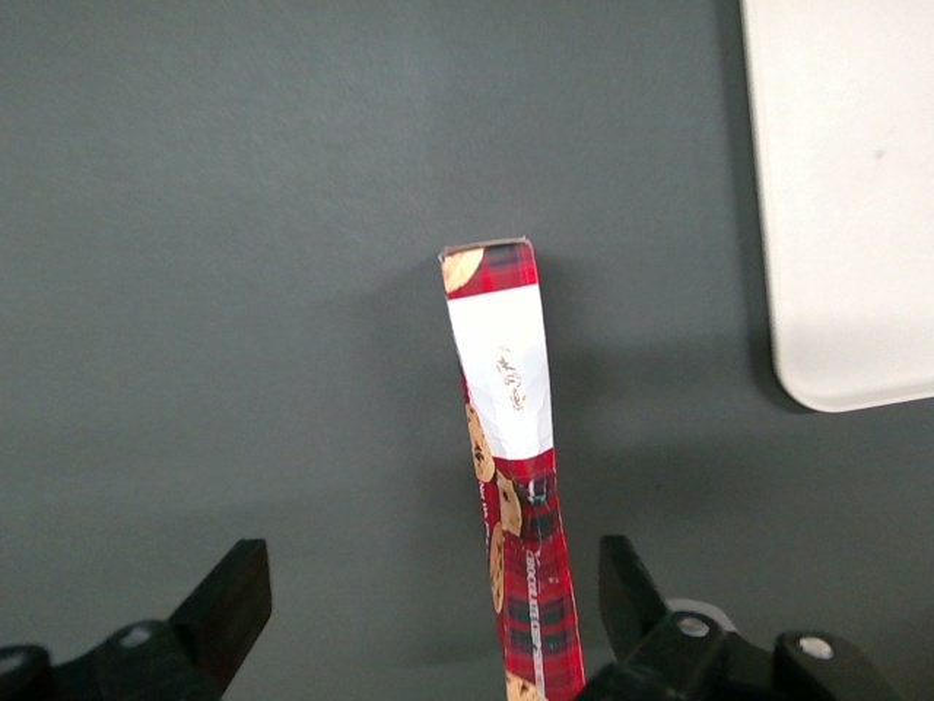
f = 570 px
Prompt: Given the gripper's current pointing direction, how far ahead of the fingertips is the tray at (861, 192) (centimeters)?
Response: 16.2

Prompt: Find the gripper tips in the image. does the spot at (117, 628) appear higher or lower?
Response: lower

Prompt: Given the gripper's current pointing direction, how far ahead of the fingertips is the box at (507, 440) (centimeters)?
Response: 8.2

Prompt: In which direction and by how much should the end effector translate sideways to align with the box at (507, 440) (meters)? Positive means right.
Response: 0.028

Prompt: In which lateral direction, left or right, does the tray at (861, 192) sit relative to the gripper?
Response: right

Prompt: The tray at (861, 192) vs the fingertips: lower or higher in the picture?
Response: higher

